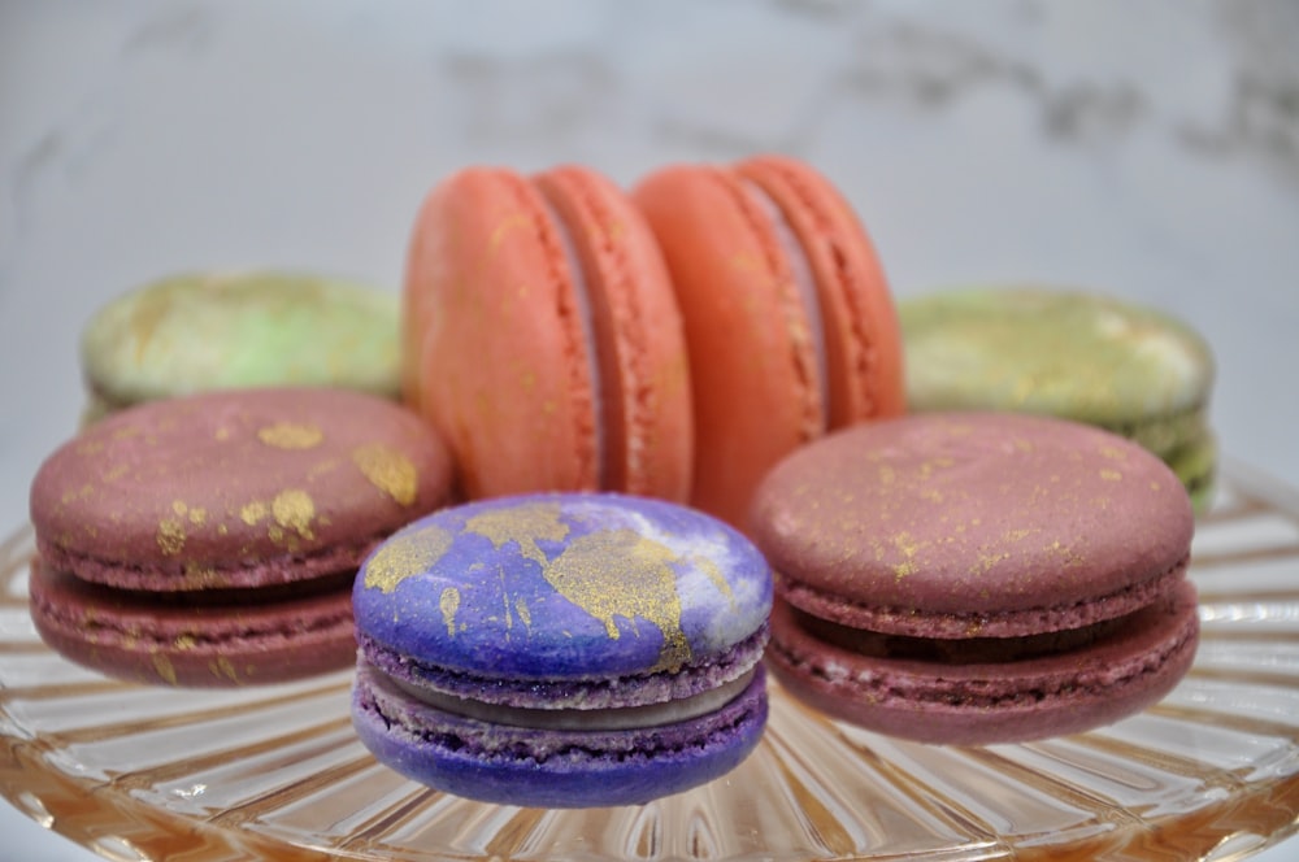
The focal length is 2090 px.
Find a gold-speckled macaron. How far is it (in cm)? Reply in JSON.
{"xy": [239, 338], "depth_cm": 28.9}
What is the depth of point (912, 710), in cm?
21.2
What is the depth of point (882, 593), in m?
0.21
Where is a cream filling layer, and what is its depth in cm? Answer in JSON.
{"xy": [585, 715], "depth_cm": 19.9}
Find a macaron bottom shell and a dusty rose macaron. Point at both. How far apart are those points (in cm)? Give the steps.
Macaron bottom shell: pixel (993, 687), depth ≈ 21.0 cm
Dusty rose macaron: pixel (978, 577), depth ≈ 20.8 cm
Gap in the image plane ≈ 1.1 cm
Depth gap = 21.0 - 20.8 = 0.2 cm
Straight-line distance = √(gap in the image plane² + depth gap²) = √(1.1² + 0.2²) = 1.1 cm
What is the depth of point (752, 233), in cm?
25.3
